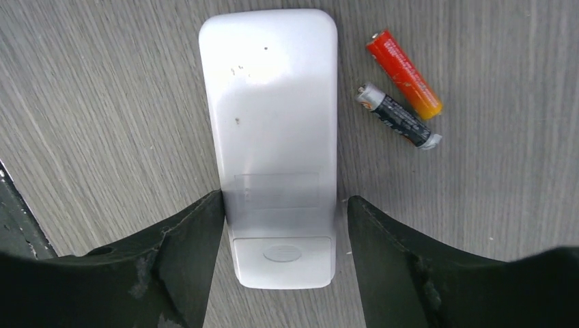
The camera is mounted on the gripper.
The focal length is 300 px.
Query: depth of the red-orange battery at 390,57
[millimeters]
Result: 119 millimeters
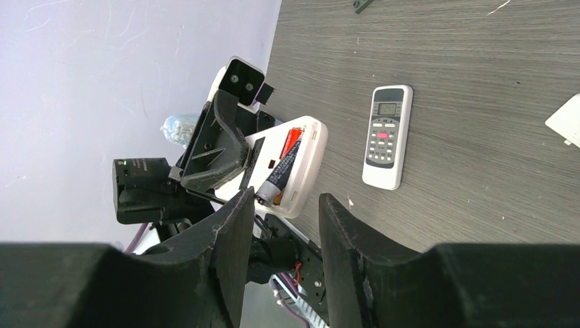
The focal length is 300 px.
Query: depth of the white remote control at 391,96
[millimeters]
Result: 378 millimeters
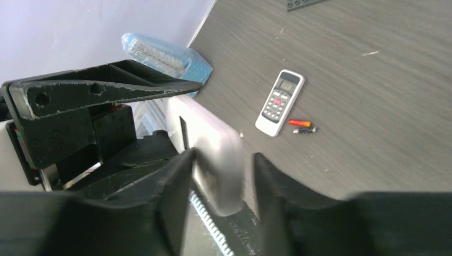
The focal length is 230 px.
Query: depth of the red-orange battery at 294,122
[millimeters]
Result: 449 millimeters
